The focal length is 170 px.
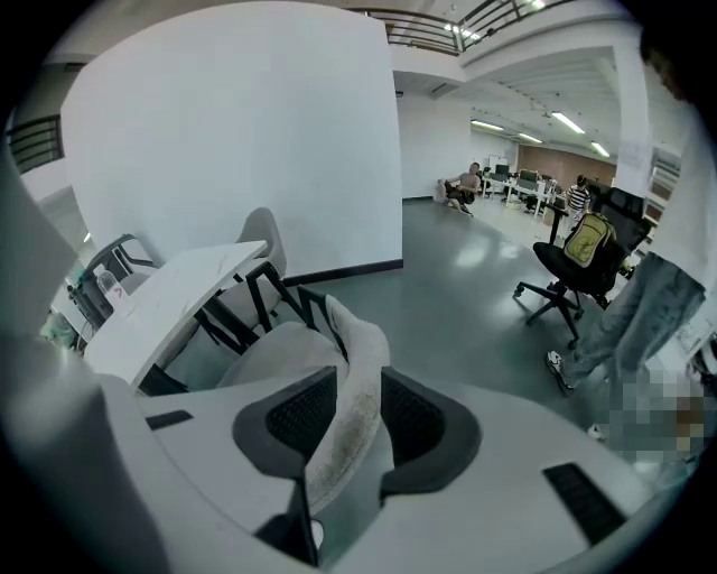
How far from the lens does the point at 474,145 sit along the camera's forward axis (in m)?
3.269

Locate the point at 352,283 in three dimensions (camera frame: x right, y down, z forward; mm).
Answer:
(-54, -12, 1488)

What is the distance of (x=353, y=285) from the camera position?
4.800ft

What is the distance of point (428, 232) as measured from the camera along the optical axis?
7.150 ft

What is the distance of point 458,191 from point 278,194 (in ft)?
12.125

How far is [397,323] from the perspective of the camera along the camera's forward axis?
3.622 ft

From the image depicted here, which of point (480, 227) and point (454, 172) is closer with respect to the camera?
point (480, 227)

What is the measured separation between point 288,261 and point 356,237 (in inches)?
24.57

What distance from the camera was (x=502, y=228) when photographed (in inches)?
86.96

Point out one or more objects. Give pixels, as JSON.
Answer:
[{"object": "table", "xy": [178, 293]}, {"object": "black office chair", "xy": [553, 260]}]

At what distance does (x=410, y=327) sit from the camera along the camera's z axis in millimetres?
1063

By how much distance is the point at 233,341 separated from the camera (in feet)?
2.930

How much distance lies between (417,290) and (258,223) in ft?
3.914

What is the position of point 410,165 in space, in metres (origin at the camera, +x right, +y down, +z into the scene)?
(1.169, -2.672, 3.252)

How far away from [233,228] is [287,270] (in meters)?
0.578

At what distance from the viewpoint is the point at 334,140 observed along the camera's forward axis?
921 millimetres

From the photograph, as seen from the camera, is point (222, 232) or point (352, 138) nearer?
point (352, 138)

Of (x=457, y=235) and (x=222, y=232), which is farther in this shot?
(x=457, y=235)
